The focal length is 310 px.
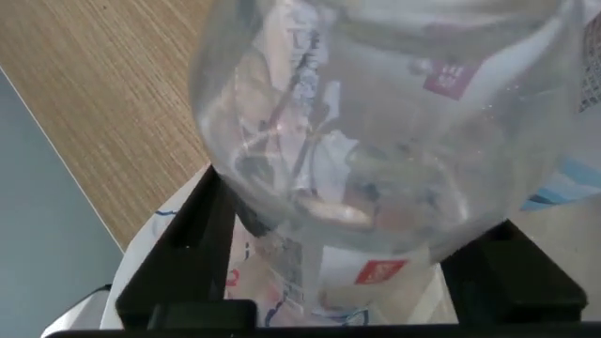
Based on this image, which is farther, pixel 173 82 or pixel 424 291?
pixel 173 82

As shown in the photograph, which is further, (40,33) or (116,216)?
(40,33)

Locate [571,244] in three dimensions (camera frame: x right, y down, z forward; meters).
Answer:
(0.172, 0.048, 0.193)

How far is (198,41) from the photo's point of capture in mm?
241

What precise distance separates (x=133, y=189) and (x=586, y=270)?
29.3 centimetres

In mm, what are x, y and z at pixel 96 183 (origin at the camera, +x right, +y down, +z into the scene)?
(-141, 11, 211)

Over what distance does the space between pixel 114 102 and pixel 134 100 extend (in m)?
0.016

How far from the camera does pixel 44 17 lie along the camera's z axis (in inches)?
9.97

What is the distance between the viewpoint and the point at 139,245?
0.452ft

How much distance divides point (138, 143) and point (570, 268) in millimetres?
296

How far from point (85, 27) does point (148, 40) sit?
5.6 centimetres

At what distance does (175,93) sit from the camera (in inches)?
9.14

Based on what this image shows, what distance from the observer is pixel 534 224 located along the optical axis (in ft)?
0.651

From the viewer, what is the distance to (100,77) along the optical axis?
237 millimetres

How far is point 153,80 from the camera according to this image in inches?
9.27

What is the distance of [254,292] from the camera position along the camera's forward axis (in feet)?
0.606

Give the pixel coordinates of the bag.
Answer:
[271, 282]
